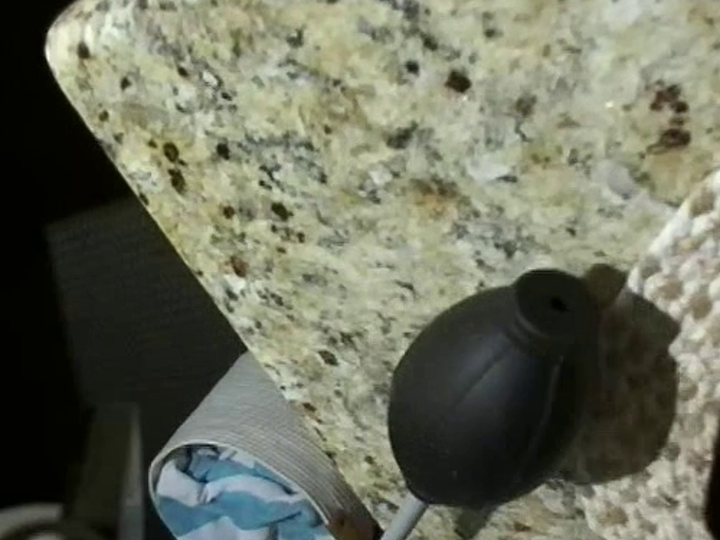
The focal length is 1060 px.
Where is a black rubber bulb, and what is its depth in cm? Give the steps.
Position in the image: (488, 402)
Edges: (390, 387), (577, 431)
Apparent size = sqrt((577 - 390)**2 + (431 - 387)**2) = 192 px
Actual size ~ 4.9 cm
Depth = focal length * actual size / apparent size = 1060 * 4.9 / 192 = 27.1 cm
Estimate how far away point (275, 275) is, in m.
0.349
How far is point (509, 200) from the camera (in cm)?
28.0
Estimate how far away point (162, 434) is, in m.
2.498
